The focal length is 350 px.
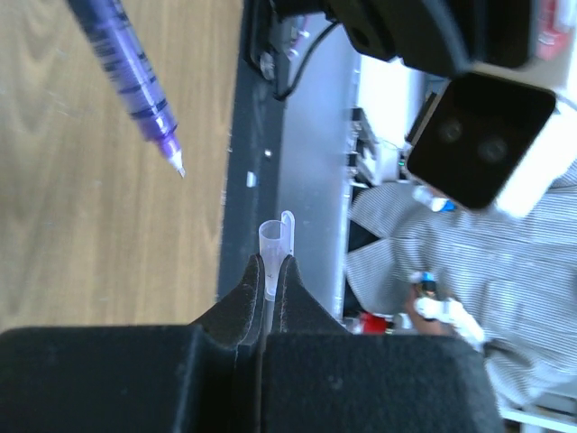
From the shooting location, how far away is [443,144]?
0.131 m

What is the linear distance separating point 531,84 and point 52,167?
0.216 meters

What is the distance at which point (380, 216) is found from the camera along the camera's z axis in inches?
38.74

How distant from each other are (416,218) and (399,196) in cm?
9.3

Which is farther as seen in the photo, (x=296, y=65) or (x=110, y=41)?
(x=296, y=65)

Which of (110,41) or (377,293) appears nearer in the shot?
(110,41)

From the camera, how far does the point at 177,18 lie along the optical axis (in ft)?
0.873

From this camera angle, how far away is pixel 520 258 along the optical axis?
2.774 ft

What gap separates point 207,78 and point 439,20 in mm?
264

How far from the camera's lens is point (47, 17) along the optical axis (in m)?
0.178

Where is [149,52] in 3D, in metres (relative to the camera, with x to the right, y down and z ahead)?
(-0.098, -0.116, 0.243)

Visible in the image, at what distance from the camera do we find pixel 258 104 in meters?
0.398

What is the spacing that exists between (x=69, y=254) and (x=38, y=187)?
0.041 m

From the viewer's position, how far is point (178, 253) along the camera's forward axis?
28.9cm

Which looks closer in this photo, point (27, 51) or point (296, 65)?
point (27, 51)

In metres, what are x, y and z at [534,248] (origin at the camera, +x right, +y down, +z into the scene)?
(0.577, 0.065, 0.828)

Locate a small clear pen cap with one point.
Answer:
[273,239]

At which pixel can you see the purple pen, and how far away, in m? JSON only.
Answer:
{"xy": [135, 81], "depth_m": 0.078}

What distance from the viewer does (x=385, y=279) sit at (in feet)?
3.280
